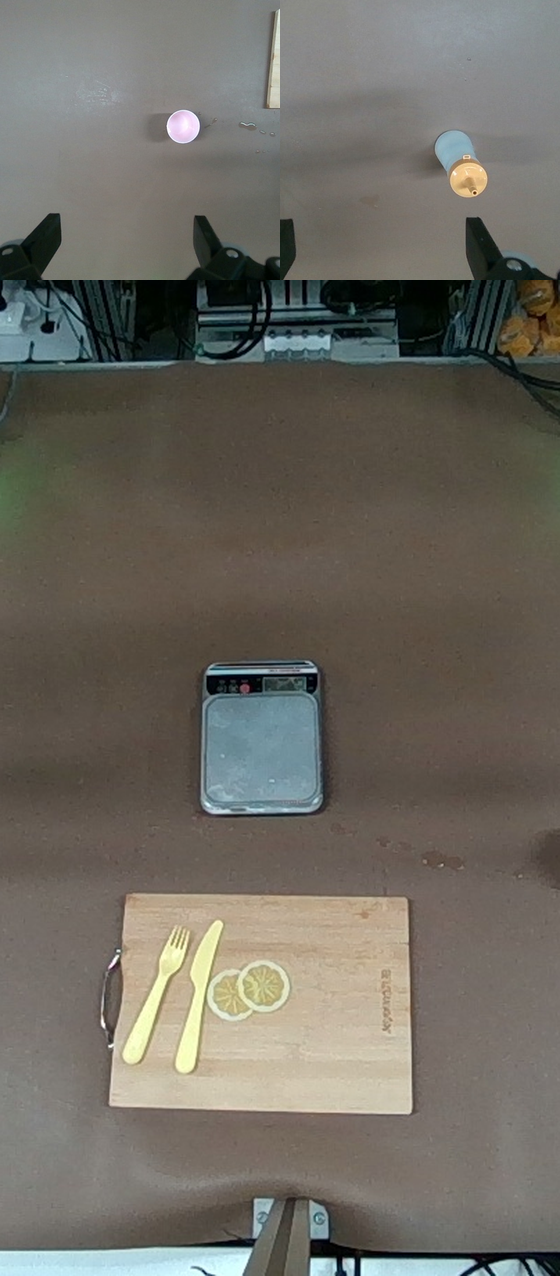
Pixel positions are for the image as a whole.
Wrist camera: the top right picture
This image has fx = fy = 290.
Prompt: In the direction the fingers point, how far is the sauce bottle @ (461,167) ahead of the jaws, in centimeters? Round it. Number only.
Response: 24

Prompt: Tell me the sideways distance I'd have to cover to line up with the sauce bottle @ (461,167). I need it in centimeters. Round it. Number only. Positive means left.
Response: -10

